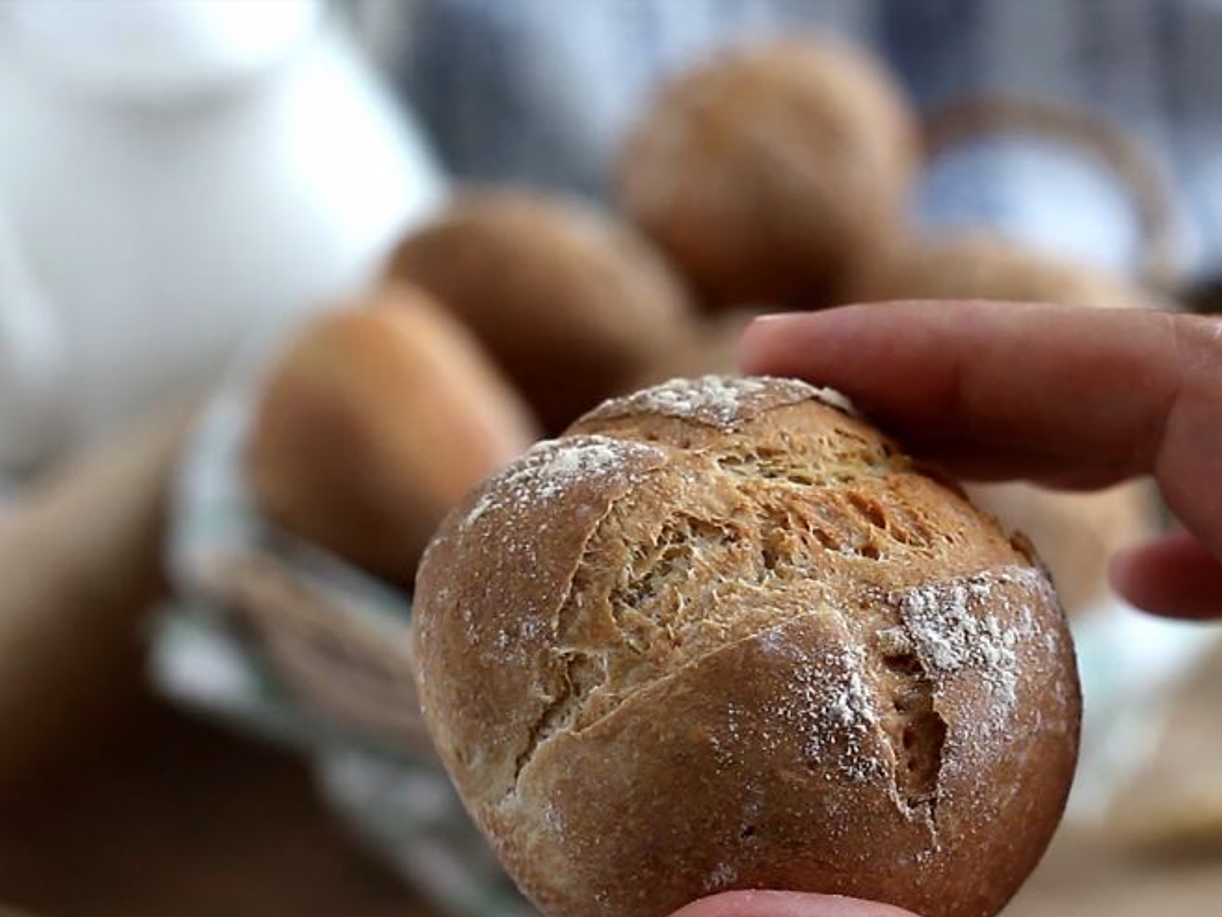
Could you check if pixel 858,664 is closer to the camera than 17 inches?
Yes.
Guess how far the crusty bread roll at 744,668 is from the lens. (Unit: inches)
About 9.4 inches.
What's the length of the vector from the crusty bread roll at 744,668 to pixel 692,776 in inches?
About 0.5 inches.
I'd like the distance from the camera to pixel 692,776. (Unit: inches)
About 9.3 inches.
